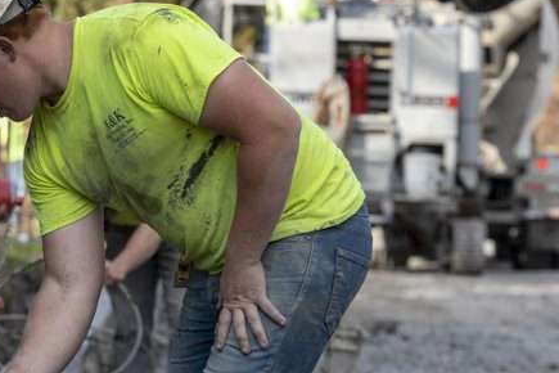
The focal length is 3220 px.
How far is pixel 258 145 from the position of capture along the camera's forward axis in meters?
7.48

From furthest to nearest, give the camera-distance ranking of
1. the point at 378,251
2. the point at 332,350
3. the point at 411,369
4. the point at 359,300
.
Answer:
the point at 378,251 > the point at 359,300 > the point at 411,369 > the point at 332,350

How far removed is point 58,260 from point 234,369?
1.90ft

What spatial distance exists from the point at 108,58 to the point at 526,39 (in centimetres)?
2971

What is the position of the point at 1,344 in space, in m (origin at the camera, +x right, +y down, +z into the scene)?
(-1.19, 0.67, 13.75)

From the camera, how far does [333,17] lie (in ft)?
108

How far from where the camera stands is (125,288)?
13.1 metres

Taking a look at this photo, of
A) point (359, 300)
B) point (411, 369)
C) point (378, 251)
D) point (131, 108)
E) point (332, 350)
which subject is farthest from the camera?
point (378, 251)

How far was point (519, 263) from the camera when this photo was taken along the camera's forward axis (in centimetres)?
3776

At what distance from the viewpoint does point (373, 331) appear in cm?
2404

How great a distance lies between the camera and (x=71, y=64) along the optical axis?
7.70 metres

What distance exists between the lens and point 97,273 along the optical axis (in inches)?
322

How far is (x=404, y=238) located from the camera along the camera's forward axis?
3457 cm

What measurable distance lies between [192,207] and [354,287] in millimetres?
473

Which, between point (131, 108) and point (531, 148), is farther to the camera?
point (531, 148)

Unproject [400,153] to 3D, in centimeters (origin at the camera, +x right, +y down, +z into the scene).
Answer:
(127, -34, 3393)

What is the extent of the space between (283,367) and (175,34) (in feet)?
3.14

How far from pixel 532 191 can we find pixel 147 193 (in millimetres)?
29323

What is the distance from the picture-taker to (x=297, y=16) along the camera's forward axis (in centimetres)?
3241

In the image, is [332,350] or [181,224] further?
[332,350]

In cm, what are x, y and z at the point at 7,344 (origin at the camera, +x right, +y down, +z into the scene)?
(-117, 68, 1381)

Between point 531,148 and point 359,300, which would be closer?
point 359,300

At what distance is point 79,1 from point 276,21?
31.6 meters
